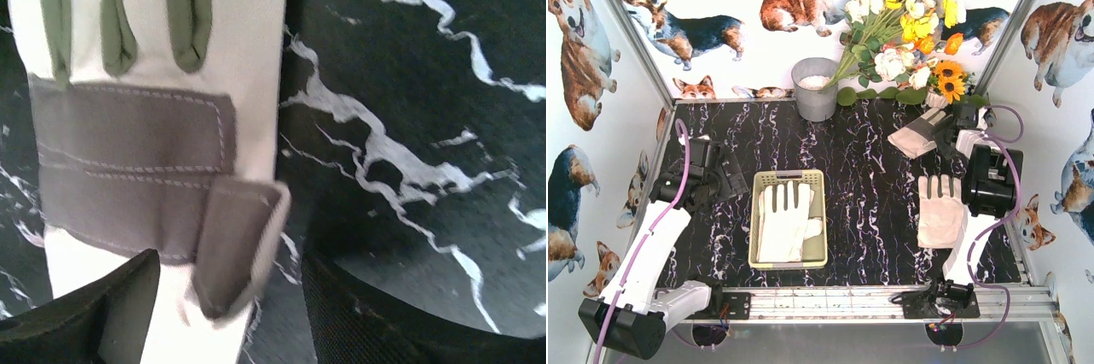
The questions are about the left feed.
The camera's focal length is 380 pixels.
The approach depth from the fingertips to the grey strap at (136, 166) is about 3.2 centimeters.
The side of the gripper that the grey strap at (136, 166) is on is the left.
